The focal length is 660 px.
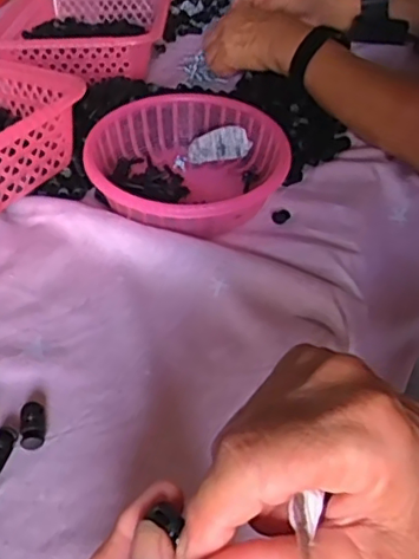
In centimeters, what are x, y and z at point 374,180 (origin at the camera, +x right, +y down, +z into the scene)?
(14.4, -8.8, 59.1)

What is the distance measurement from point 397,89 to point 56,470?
458 millimetres

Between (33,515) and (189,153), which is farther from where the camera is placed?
(189,153)

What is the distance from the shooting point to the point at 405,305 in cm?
58.4

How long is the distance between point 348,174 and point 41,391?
1.102 feet

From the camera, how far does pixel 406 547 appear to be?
234mm

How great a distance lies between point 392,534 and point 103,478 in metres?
0.176

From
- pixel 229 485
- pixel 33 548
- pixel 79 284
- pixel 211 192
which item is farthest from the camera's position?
pixel 211 192

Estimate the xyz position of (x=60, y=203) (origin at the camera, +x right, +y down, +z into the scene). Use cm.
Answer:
(-12.5, -6.3, 54.2)

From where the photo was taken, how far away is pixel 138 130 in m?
0.605

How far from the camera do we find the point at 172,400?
0.402 metres

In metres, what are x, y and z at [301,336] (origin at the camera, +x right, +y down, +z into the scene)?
(0.059, 0.036, 0.442)

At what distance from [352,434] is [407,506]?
0.036 meters

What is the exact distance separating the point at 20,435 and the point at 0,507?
4.2 centimetres

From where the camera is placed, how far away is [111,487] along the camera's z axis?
0.358m

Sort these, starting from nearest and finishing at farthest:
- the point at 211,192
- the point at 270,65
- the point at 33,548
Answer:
the point at 33,548, the point at 211,192, the point at 270,65

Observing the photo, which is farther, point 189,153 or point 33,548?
point 189,153

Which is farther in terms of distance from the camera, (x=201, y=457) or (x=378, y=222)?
(x=378, y=222)

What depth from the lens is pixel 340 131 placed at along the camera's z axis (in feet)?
2.131

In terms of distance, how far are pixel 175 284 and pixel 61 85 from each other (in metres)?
0.208

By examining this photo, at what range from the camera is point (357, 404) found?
0.728 ft

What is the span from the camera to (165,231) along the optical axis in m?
0.503

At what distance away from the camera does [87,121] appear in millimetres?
635
